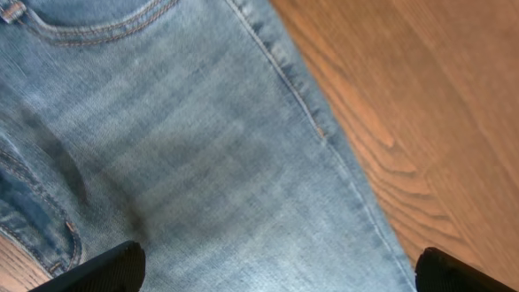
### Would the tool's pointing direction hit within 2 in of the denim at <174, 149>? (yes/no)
no

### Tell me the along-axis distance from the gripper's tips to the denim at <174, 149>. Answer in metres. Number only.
0.110

